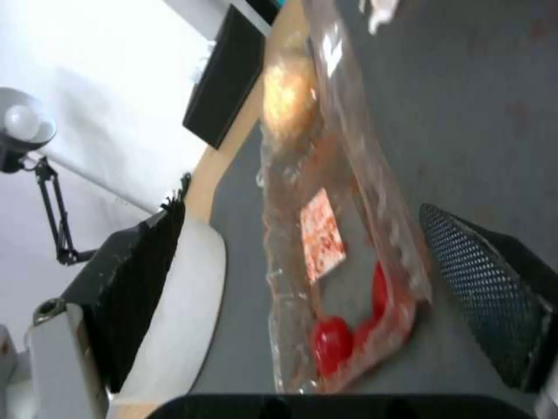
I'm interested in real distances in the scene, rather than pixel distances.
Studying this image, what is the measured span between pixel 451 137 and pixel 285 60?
0.203 m

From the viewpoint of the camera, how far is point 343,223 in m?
0.228

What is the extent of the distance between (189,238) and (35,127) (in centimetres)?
55.8

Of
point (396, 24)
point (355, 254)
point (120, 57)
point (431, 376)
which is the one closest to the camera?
point (431, 376)

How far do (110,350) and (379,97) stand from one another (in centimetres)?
23.5

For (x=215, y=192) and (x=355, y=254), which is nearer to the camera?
(x=355, y=254)

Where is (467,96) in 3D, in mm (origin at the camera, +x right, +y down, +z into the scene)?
(117, -50, 174)

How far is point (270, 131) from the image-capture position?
0.350 meters

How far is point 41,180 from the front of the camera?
697 mm

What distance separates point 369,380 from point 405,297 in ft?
0.157

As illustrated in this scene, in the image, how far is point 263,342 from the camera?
0.889 feet

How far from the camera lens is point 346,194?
0.236m

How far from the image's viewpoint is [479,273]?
3.57 inches

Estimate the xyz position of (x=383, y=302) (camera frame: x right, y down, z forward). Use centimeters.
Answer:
(5.7, 4.0, 15.5)

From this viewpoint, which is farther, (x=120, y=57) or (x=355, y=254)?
(x=120, y=57)

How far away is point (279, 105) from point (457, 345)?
250 millimetres

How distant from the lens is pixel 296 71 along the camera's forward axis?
318mm

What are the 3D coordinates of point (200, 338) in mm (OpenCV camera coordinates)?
(-94, 119, 338)

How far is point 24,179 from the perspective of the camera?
969 mm

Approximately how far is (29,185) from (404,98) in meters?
1.217

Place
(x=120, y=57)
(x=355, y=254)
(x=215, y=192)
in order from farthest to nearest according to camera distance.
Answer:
(x=120, y=57) → (x=215, y=192) → (x=355, y=254)

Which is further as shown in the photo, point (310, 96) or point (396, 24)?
point (310, 96)

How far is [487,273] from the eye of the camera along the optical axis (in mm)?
87
